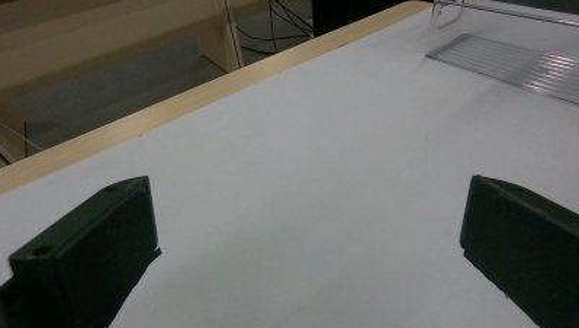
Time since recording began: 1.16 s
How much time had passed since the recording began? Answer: 1.16 s
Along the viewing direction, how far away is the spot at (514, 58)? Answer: Around 38.3 cm
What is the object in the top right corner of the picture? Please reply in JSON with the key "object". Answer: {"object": "clear or silvery rack-like item with a ridged base"}
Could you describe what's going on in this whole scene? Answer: Two dark gripper jaws reach in from the left and right over a mostly bare white surface with a light wooden edge. A shiny, ridged, rack-like item sits toward the far right. Beyond the edge there are some dark cables and a grey area below.
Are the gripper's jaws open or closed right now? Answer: Open
